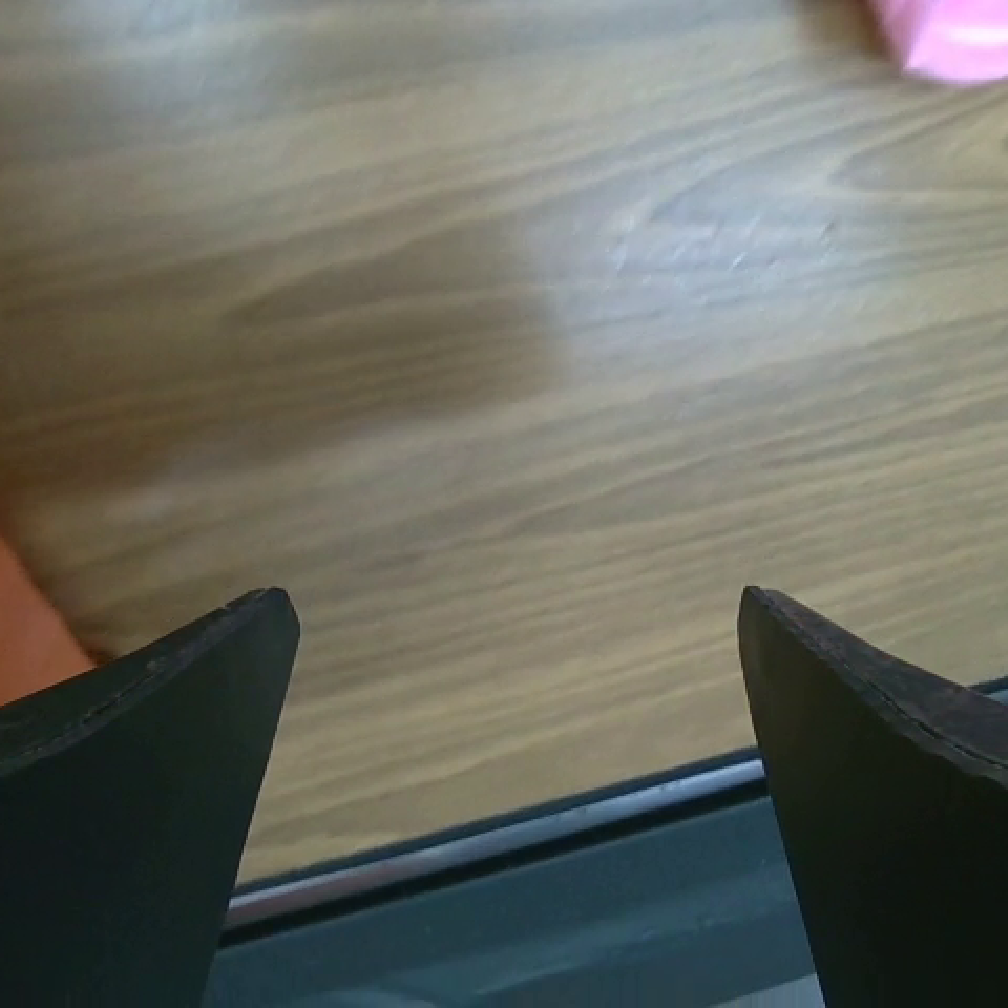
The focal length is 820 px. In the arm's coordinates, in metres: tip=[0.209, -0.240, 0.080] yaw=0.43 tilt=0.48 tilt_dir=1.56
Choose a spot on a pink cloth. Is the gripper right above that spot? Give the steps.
Pink cloth: pixel (950, 40)
Where the gripper would land: (466, 463)
Gap right in the image ≈ 0.106 m
Gap up in the image ≈ 0.093 m
Image right, in the arm's axes = (cos(yaw), sin(yaw)) = (cos(0.43), sin(0.43)) = (0.909, 0.417)
Image up, in the arm's axes = (-sin(yaw), cos(yaw)) = (-0.417, 0.909)
Move = gap right · image right + gap up · image up = 0.106 · (0.909, 0.417) + 0.093 · (-0.417, 0.909) = (0.058, 0.129) m
Target = tip + move = (0.209, -0.240) + (0.058, 0.129) = (0.267, -0.111) m
Distance to move = √(0.058² + 0.129²) = 0.141 m
Lined up (within 0.02 m)? 0.141 ≥ 0.02, so no
